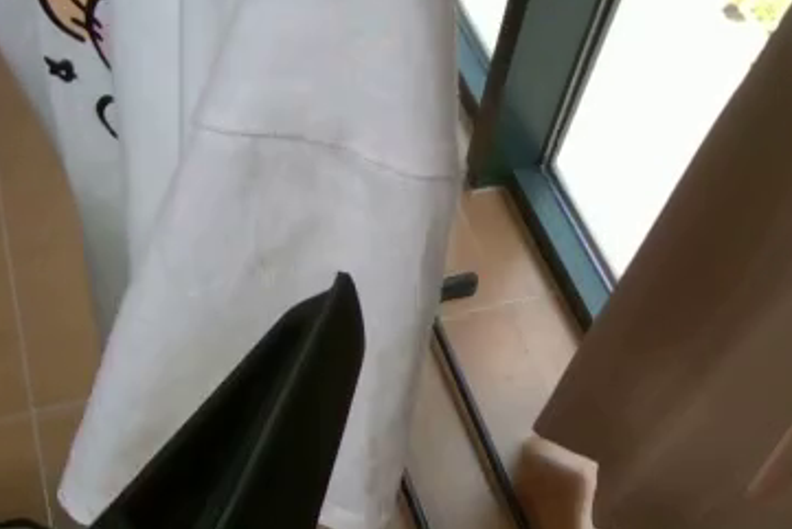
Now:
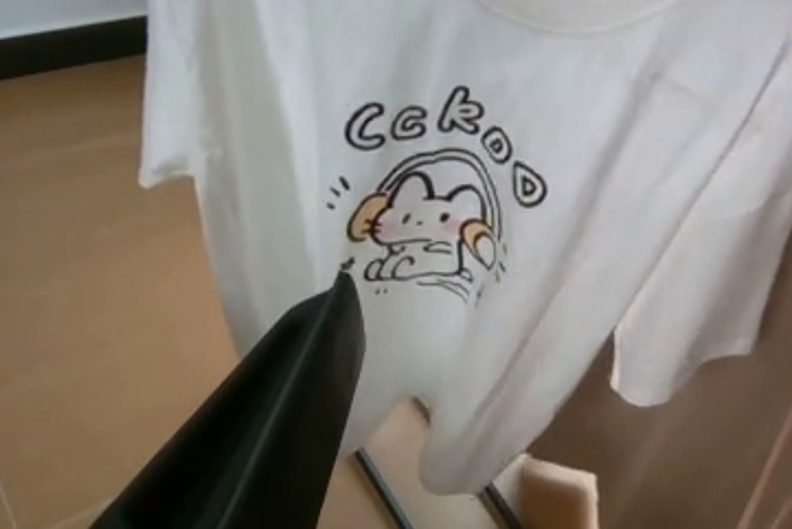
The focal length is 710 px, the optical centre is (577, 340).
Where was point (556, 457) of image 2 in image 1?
[560, 439]
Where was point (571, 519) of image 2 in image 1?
[566, 504]
